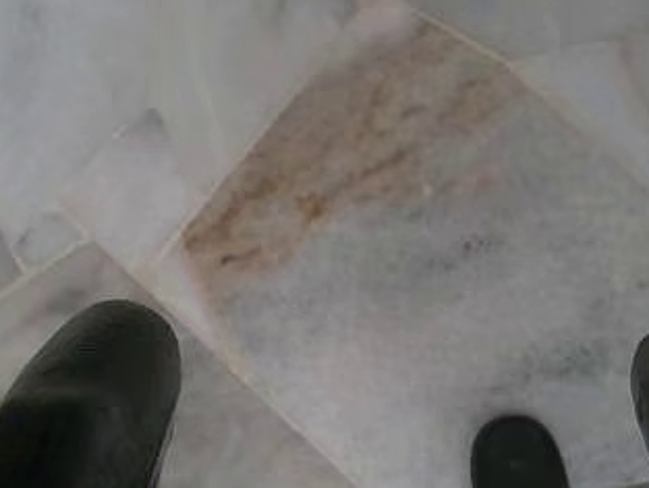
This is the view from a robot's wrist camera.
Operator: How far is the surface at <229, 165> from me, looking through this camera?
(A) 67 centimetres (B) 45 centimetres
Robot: (A)
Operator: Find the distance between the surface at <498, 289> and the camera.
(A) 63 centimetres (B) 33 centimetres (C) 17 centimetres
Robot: (A)
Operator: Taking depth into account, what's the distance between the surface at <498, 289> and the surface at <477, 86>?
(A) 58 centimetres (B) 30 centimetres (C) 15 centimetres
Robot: (C)
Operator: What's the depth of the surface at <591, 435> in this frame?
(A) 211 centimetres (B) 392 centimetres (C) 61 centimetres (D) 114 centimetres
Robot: (C)
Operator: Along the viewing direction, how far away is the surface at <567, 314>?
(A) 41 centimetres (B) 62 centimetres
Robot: (B)
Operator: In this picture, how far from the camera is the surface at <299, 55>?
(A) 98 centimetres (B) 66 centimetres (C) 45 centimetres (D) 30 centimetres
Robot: (B)
